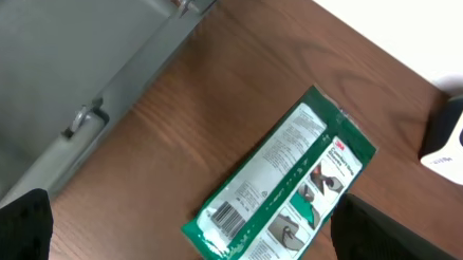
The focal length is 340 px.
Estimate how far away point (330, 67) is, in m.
0.559
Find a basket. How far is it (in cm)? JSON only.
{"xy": [35, 0], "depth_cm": 48.8}
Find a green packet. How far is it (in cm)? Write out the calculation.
Location: (253, 228)
Endpoints: (246, 161), (319, 227)
Size in pixels = √((319 − 246)² + (227 − 161)²) = 98 px
Real size ≈ 13.0 cm
Distance from the camera = focal length × real size ÷ size in pixels = 340 × 13.0 ÷ 98 = 45.1 cm
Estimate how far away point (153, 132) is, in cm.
47.2
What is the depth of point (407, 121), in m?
0.553
